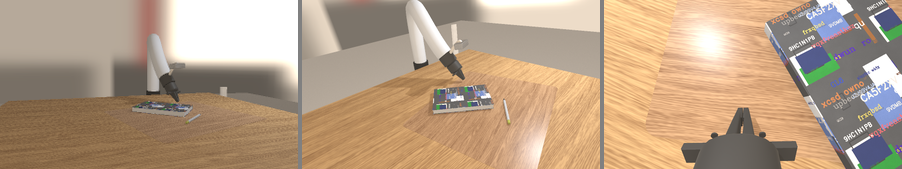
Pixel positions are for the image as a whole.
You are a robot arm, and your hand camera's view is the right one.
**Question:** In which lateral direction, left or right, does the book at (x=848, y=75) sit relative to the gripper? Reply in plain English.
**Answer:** Right, judging by the image.

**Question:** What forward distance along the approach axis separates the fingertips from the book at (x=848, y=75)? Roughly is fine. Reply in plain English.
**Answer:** 21 mm in the pointing direction.

